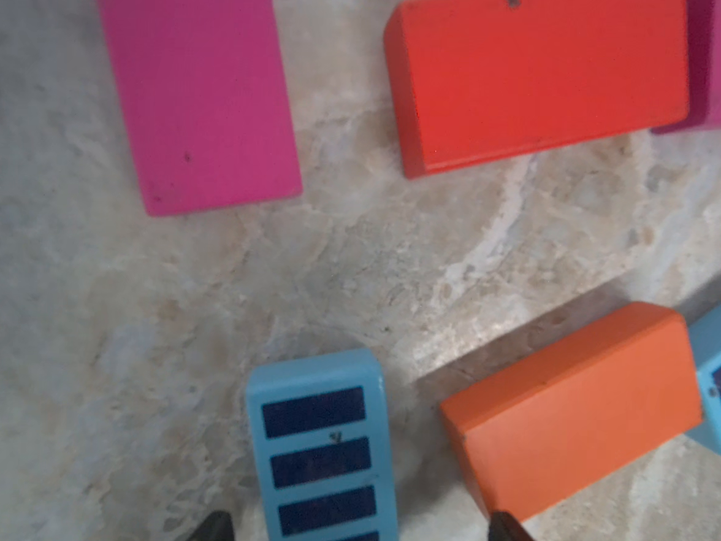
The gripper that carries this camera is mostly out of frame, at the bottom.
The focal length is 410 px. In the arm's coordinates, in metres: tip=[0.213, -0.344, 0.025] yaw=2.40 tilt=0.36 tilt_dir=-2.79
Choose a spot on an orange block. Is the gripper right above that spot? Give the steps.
Orange block: at (572, 411)
Where the gripper would land: (362, 527)
Offset right in the picture: about 0.050 m
Offset up in the picture: about 0.024 m
Picture right, in the arm's axes = (cos(yaw), sin(yaw)) = (cos(2.40), sin(2.40)) = (-0.737, 0.675)
Picture up, in the arm's axes = (-sin(yaw), cos(yaw)) = (-0.675, -0.737)
Move = offset right * picture right + offset up * picture up = 0.050 * (-0.737, 0.675) + 0.024 * (-0.675, -0.737) = (-0.053, 0.016) m
Target = tip + move = (0.213, -0.344) + (-0.053, 0.016) = (0.160, -0.328) m
Distance to move = sqrt((-0.053)^2 + 0.016^2) = 0.055 m
Lined up (within 0.02 m)? 0.055 >= 0.02, so no
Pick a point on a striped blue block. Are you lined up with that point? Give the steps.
Striped blue block: at (324, 487)
Where the gripper would land: (362, 527)
Offset right in the picture: about -0.009 m
Offset up in the picture: about 0.012 m
Picture right, in the arm's axes = (cos(yaw), sin(yaw)) = (cos(2.40), sin(2.40)) = (-0.737, 0.675)
Picture up, in the arm's axes = (-sin(yaw), cos(yaw)) = (-0.675, -0.737)
Move = offset right * picture right + offset up * picture up = -0.009 * (-0.737, 0.675) + 0.012 * (-0.675, -0.737) = (-0.001, -0.015) m
Target = tip + move = (0.213, -0.344) + (-0.001, -0.015) = (0.212, -0.359) m
Distance to move = sqrt((-0.001)^2 + (-0.015)^2) = 0.015 m
Lined up (within 0.02 m)? 0.015 < 0.02, so yes
